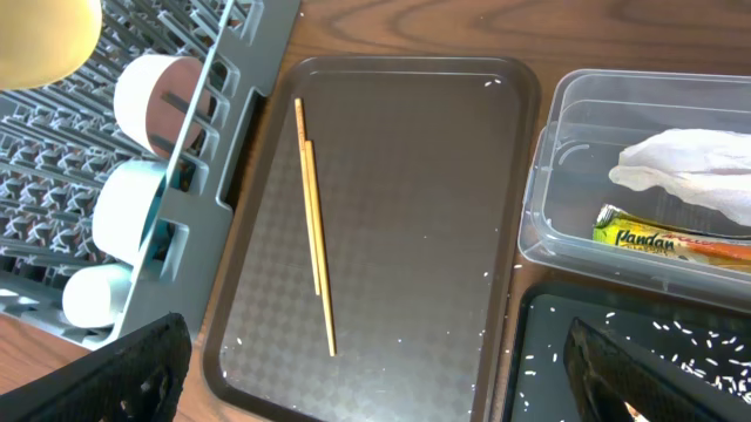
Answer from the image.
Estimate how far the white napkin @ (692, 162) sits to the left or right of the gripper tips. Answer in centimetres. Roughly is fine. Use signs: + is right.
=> 25
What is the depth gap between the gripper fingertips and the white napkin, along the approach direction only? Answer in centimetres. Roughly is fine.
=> 22
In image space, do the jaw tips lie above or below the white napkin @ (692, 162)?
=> below
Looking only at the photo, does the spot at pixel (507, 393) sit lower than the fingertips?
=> yes
